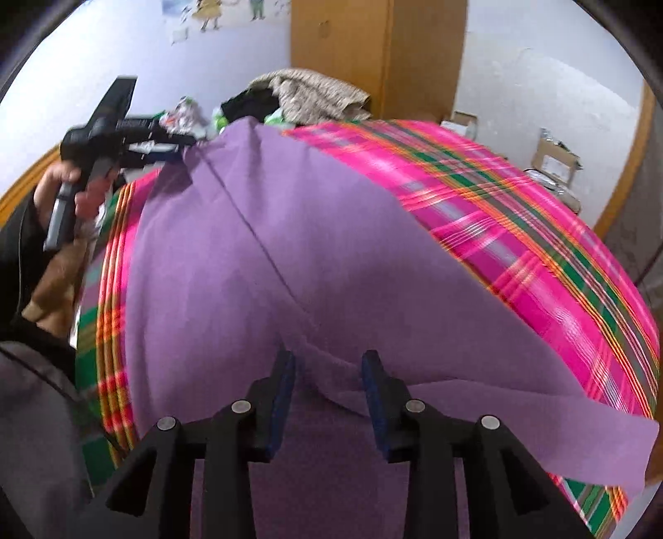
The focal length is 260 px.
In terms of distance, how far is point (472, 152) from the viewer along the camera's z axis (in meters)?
0.401

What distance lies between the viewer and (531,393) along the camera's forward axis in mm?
117

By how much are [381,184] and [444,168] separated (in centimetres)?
13.7

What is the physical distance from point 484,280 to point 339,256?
127mm

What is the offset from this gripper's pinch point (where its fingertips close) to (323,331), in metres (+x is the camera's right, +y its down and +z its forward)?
(-0.004, -0.012, 0.018)

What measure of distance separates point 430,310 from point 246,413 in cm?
12.7

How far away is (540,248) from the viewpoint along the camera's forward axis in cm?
22.3

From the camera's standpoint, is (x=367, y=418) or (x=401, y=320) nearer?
(x=367, y=418)

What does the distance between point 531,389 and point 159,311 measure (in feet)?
0.878

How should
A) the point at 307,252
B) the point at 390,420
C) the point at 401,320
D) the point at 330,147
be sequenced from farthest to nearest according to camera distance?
the point at 330,147
the point at 307,252
the point at 401,320
the point at 390,420

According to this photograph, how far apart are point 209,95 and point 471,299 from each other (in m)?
1.629

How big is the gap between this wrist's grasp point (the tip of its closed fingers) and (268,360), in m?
0.036

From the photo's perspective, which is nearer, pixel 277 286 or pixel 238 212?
pixel 277 286

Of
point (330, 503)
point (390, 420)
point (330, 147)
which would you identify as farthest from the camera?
point (330, 147)

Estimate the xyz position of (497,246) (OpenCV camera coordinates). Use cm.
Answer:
(17.3, -4.5, 21.7)

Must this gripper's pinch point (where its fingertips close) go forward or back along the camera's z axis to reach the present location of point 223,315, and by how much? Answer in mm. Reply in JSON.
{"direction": "forward", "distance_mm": 26}

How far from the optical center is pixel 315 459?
0.105 m

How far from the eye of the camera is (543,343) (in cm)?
13.5

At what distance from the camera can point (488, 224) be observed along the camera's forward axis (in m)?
0.238

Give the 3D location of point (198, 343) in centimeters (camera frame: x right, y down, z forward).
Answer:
(-8.2, 3.3, 14.3)

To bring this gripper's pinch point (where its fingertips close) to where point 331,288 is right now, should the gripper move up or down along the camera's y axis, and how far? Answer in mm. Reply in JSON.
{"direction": "up", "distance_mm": 38}

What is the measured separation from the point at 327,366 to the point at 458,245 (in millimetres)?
170

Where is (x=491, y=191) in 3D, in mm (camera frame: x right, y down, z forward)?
(239, -145, 297)

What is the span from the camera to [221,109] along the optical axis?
0.799 m

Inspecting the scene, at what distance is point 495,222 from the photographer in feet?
0.799

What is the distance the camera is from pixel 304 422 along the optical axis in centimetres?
11.6

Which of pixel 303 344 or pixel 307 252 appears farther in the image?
pixel 307 252
